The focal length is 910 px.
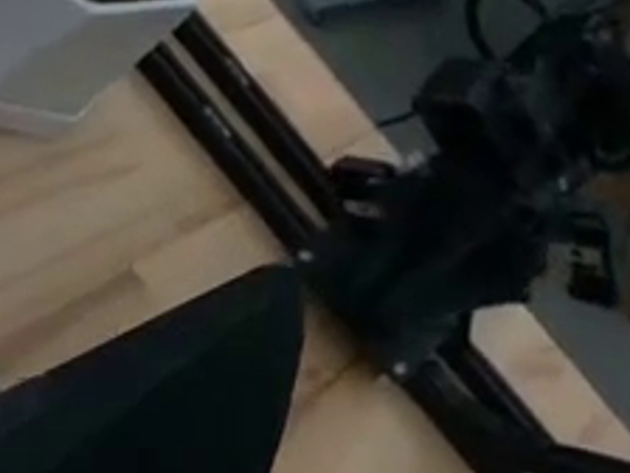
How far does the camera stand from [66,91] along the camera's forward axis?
61.7cm

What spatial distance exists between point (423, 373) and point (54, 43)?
343 mm

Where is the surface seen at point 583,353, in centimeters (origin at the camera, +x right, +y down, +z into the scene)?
(70.6, 31.4, 236.0)

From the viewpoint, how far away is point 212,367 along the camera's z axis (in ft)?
0.292

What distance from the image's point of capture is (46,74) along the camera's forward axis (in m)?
0.594

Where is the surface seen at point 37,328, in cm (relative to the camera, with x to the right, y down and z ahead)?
(-15.1, 5.0, 58.0)

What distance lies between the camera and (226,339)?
0.091 m

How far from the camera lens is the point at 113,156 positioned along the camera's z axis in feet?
2.223

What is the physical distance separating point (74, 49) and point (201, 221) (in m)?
0.164

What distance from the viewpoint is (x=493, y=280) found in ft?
1.608

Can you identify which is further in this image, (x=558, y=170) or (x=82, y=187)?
(x=82, y=187)

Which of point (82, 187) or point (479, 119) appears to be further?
point (82, 187)

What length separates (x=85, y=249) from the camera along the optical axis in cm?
62.6

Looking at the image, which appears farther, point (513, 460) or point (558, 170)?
point (513, 460)

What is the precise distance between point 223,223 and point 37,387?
0.622 metres

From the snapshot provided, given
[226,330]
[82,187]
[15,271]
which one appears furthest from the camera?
[82,187]

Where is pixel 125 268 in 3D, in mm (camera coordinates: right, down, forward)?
(-115, 19, 634)

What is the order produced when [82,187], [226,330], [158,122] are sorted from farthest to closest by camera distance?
[158,122]
[82,187]
[226,330]

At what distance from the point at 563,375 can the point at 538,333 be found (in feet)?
0.147

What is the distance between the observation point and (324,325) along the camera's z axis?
2.306 ft

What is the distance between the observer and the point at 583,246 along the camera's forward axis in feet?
1.526

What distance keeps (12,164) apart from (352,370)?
10.45 inches

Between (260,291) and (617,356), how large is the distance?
249.9cm
